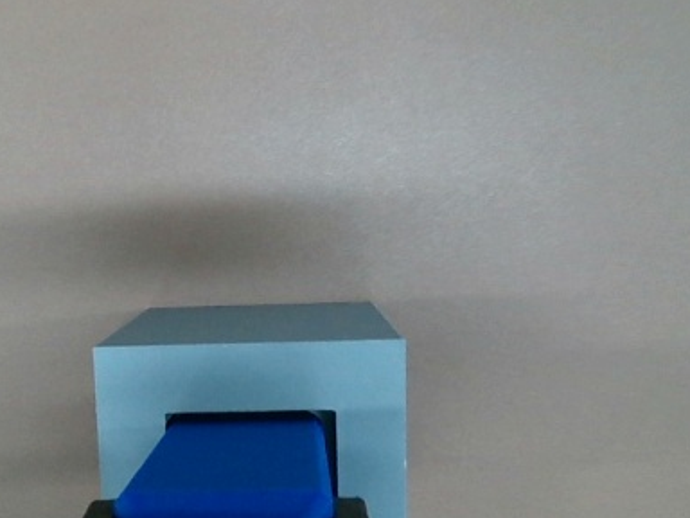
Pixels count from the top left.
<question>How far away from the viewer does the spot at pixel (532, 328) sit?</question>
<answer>approximately 28.2 cm</answer>
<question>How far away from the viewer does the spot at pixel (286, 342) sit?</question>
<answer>approximately 19.8 cm</answer>
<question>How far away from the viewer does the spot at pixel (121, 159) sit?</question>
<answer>approximately 26.4 cm</answer>
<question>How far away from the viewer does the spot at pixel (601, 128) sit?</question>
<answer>approximately 27.8 cm</answer>
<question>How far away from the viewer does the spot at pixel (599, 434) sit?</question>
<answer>approximately 28.8 cm</answer>
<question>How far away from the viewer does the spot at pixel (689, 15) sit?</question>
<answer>approximately 27.8 cm</answer>
